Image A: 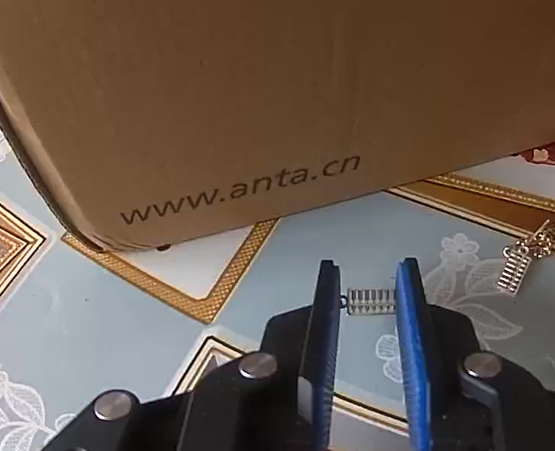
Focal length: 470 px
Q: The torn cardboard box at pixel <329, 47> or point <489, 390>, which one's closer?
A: point <489, 390>
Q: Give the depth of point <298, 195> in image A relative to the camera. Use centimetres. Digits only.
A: 15.8
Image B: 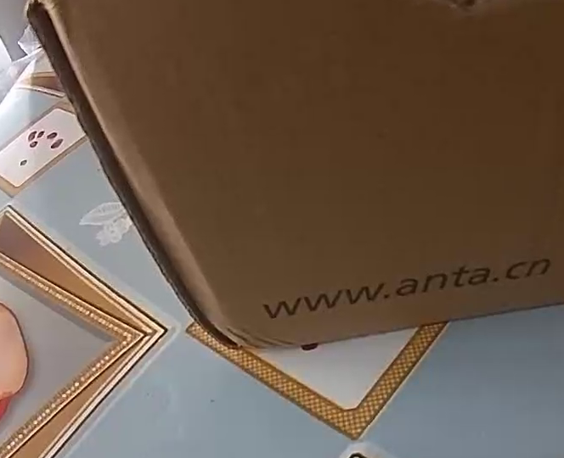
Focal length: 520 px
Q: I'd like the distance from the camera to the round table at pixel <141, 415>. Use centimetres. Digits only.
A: 15.2
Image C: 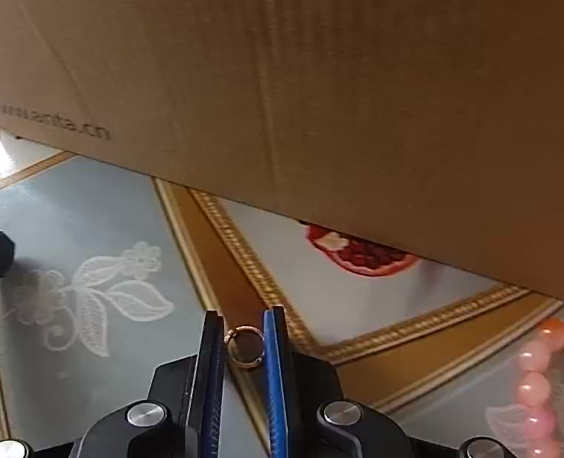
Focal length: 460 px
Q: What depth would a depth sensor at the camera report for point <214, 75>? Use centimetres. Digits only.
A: 11.5
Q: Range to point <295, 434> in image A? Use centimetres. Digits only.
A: 7.7
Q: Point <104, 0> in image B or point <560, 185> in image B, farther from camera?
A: point <560, 185> in image B
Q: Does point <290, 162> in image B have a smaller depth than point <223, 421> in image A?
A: No
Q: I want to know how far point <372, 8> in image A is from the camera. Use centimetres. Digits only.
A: 10.1
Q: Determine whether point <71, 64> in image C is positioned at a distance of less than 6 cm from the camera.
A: No
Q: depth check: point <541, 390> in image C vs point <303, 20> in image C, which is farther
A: point <541, 390> in image C
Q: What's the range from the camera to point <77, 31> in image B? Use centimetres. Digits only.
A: 8.1
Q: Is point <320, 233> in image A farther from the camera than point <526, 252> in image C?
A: Yes
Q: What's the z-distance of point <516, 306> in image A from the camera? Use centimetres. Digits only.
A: 14.2
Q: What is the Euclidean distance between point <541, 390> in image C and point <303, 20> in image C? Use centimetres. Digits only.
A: 12.8
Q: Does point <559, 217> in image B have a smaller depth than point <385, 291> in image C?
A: Yes
